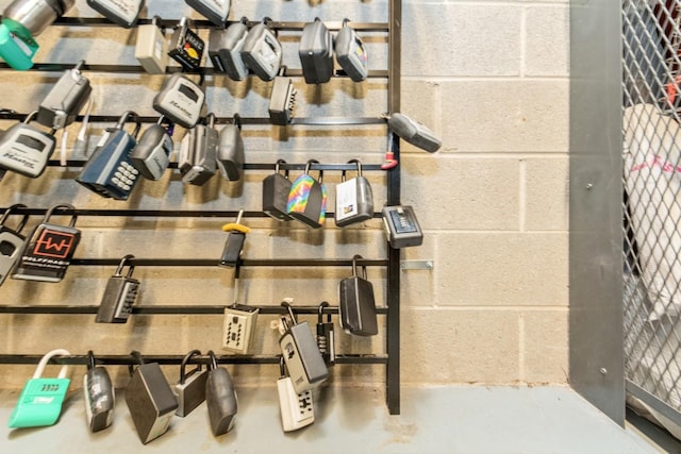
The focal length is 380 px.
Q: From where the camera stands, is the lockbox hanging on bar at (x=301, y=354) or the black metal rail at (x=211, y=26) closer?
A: the lockbox hanging on bar
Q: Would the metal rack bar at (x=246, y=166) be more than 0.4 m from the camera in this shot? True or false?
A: true
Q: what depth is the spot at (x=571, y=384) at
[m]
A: 0.897 m
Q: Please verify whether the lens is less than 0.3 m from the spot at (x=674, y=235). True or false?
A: false
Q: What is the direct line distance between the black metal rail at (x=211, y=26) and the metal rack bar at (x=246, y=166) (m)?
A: 0.317 m
